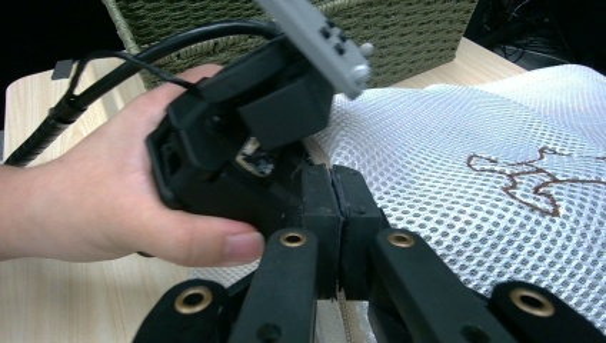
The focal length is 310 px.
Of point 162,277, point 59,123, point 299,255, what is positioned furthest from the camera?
point 162,277

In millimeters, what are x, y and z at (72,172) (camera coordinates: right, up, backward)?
(-101, 0, -135)

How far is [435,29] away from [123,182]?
1.182ft

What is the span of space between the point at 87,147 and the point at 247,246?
0.087m

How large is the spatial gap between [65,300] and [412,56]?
1.333 feet

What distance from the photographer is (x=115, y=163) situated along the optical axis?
0.427 ft

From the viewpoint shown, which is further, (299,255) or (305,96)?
(305,96)

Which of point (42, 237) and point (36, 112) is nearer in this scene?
point (42, 237)

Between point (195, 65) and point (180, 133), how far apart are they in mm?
147

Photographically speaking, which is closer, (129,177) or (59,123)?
(129,177)

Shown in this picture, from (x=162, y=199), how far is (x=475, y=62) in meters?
0.436

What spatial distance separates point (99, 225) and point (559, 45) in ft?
5.964

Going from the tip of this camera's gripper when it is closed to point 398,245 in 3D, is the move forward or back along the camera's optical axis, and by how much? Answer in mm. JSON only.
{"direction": "back", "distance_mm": 43}

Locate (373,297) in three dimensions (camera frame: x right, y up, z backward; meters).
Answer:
(0.017, -0.031, -0.076)

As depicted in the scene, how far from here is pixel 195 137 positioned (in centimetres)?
11.3

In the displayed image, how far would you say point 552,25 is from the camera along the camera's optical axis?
4.440ft

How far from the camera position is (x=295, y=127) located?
0.110 m

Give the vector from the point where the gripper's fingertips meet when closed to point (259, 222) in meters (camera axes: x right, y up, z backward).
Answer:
(-0.026, -0.013, -0.009)

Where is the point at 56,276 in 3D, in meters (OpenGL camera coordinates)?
(-0.191, -0.082, -0.239)

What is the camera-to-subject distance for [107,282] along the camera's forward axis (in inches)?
9.22

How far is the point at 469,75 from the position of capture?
15.49 inches

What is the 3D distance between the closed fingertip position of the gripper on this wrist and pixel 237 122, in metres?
0.044

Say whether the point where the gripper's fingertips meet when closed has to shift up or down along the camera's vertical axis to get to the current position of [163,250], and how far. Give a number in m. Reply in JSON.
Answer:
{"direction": "down", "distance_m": 0.023}

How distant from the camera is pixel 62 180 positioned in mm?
135

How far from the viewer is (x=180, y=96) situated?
0.408 ft

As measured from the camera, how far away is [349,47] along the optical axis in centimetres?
11.8

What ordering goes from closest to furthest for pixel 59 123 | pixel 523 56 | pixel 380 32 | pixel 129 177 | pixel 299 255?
pixel 299 255, pixel 129 177, pixel 59 123, pixel 380 32, pixel 523 56
